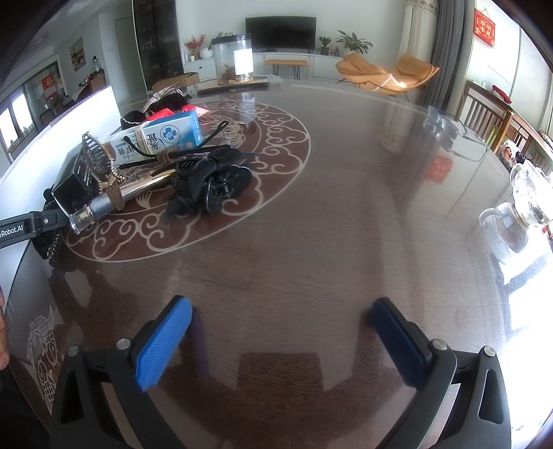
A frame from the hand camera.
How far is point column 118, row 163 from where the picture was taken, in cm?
~20.2cm
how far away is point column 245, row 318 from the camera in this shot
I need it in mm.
~112mm
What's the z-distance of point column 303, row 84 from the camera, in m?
~0.392m
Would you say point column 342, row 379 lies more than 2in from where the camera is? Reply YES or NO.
YES
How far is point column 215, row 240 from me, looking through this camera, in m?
~0.143m
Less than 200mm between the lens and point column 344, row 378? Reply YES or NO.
YES
